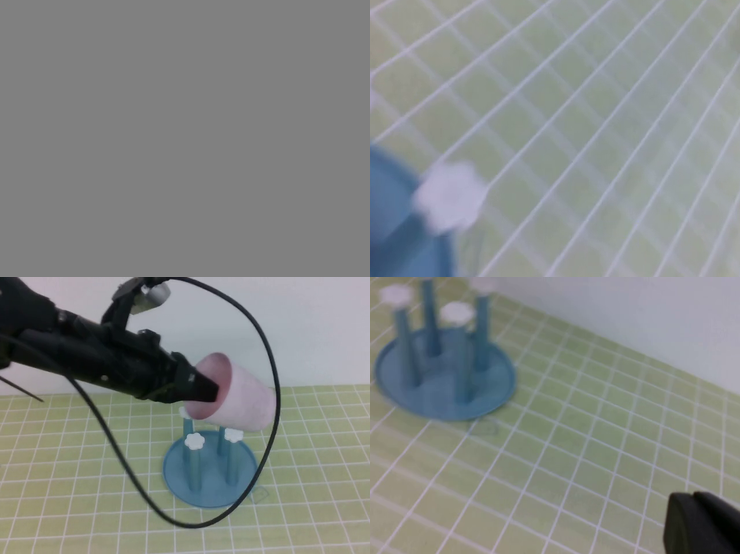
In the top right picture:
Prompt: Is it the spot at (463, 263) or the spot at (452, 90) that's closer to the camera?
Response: the spot at (463, 263)

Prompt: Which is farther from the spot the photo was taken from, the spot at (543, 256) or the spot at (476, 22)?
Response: the spot at (476, 22)

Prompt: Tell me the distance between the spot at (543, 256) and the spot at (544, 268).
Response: 0.3 inches

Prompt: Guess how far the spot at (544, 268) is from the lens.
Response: 14.9 inches

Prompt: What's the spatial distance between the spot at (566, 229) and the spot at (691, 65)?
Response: 10.2 inches

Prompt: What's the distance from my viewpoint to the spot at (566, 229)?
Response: 15.8 inches

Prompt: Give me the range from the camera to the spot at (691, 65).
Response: 22.5 inches

